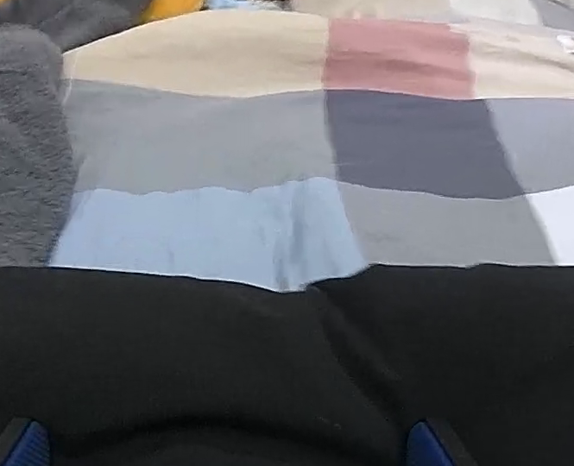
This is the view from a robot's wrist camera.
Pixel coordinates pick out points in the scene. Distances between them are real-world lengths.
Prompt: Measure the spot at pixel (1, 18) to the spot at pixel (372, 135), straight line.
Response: Around 50.3 cm

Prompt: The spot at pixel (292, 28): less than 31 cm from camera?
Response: Nope

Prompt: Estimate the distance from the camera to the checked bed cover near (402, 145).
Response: Around 47.9 cm

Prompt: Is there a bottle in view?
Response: Nope

